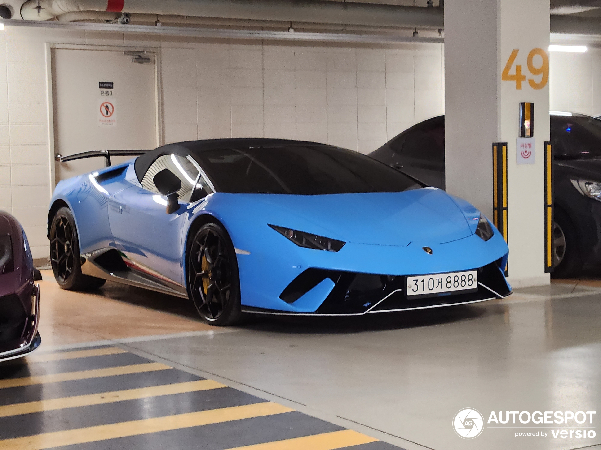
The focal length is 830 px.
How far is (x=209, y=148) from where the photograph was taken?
5316 mm

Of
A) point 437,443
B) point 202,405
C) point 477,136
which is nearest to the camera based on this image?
point 437,443

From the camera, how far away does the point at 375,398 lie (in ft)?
10.3

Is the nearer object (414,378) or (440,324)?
(414,378)

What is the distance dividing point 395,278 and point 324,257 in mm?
394

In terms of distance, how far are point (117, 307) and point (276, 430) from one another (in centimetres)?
309

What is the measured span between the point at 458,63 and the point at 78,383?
4.04 meters

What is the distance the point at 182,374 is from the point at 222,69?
694 cm

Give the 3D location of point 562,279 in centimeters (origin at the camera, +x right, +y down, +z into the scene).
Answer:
(210, 44, 668)

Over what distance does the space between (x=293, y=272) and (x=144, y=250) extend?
4.70 ft

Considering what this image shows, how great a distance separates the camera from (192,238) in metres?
4.85

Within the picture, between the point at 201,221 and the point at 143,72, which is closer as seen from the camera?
the point at 201,221

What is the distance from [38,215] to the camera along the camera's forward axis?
30.1 feet

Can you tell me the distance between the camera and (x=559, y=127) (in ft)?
23.9

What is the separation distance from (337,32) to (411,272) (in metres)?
6.89

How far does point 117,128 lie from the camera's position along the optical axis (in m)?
9.55

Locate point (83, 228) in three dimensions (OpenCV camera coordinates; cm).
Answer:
(-158, 2, 607)

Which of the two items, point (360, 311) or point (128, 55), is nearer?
point (360, 311)

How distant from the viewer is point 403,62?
11047mm

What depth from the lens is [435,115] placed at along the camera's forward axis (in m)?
11.1

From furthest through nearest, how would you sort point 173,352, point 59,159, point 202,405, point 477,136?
point 59,159 > point 477,136 > point 173,352 > point 202,405

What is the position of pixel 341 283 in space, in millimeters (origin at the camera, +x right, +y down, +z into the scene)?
(209, 300, 4258)

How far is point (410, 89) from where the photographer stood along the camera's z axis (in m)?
11.1
